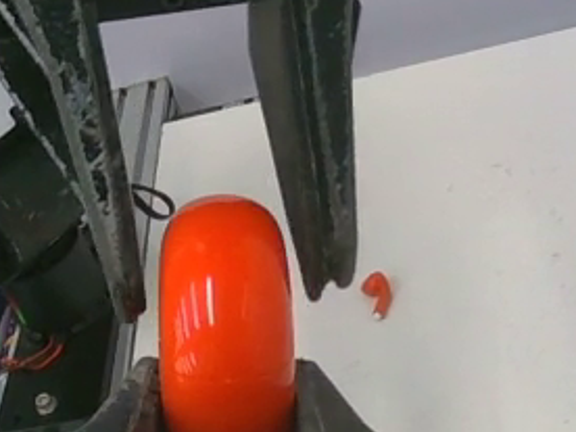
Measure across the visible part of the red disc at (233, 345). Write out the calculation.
Real span ≈ 1.9 cm
Opposite edges: (162, 348), (293, 344)
Span in the image = √((293 − 162)² + (348 − 344)²) = 131 px
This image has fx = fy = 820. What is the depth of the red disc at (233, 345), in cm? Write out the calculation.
Depth = focal length × real span / span in the image = 820 × 1.9 / 131 = 11.9 cm
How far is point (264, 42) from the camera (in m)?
0.15
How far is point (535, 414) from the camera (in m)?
0.41
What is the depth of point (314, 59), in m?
0.12
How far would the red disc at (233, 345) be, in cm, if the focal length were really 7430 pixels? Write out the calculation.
Depth = focal length × real span / span in the image = 7430 × 1.9 / 131 = 107.8 cm
